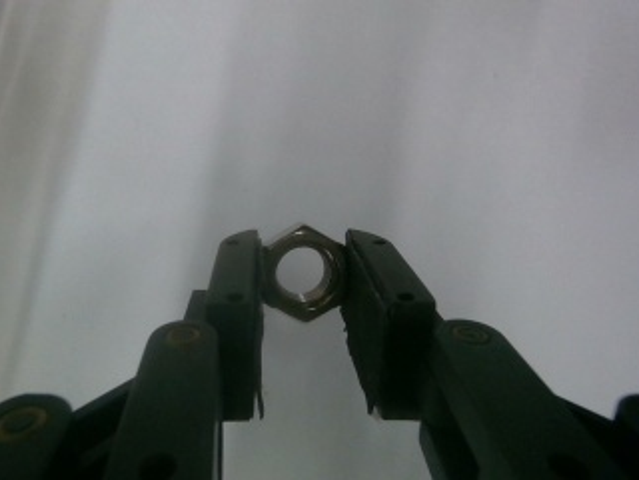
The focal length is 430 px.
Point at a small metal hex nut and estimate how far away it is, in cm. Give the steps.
Location: (306, 305)
Edge pixels: (303, 225), (303, 319)
Apparent span = 319 − 225 = 94 px
Actual span ≈ 2.2 cm
Distance = focal length × actual span / apparent span = 430 × 2.2 / 94 = 10.1 cm
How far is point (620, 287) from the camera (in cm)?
17.1
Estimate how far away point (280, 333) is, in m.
0.142
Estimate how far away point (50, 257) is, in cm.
12.8
